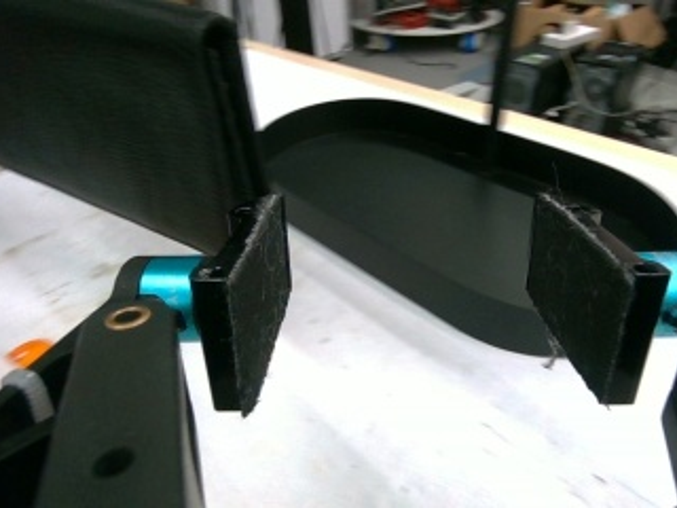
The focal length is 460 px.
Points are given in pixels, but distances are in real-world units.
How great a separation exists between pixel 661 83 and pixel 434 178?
7.410 ft

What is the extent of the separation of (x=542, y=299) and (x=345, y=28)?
2.521 metres

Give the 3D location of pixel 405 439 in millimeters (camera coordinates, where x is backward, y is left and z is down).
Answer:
(-185, -27, 75)

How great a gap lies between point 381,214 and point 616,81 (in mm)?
1532

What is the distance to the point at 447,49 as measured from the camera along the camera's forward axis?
2.780m

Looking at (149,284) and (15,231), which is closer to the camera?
(149,284)

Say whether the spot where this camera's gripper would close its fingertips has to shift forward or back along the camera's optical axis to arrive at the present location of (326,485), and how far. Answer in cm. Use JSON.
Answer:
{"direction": "forward", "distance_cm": 6.2}

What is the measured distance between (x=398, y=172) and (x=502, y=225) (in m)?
0.097

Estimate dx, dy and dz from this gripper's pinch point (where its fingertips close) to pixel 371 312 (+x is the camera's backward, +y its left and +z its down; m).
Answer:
(-0.130, 0.000, 0.024)

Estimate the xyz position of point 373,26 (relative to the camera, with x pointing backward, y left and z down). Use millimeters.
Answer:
(-2727, -213, -1359)

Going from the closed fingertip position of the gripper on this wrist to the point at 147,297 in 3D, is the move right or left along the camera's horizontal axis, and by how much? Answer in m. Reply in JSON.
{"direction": "left", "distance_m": 0.050}

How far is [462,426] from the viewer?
0.187 m

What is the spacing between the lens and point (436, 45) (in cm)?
286.6

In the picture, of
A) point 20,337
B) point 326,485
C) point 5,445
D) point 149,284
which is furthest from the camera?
point 20,337

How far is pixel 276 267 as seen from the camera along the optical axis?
0.335ft

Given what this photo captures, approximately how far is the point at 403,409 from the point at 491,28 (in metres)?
3.168

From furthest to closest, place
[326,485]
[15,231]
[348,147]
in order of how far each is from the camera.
[348,147] > [15,231] > [326,485]

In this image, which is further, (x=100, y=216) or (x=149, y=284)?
(x=100, y=216)

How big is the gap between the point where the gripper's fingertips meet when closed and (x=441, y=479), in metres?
0.101

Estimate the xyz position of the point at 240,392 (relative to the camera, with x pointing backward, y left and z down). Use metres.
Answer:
(-0.079, 0.016, 0.023)

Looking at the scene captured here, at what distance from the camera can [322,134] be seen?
1.316 feet

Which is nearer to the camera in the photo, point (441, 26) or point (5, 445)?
point (5, 445)

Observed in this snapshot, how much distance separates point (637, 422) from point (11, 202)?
42.3 cm

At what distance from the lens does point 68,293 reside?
273 millimetres

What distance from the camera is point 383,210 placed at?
12.34 inches

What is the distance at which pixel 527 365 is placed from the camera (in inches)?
8.14

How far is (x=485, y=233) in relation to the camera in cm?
28.5
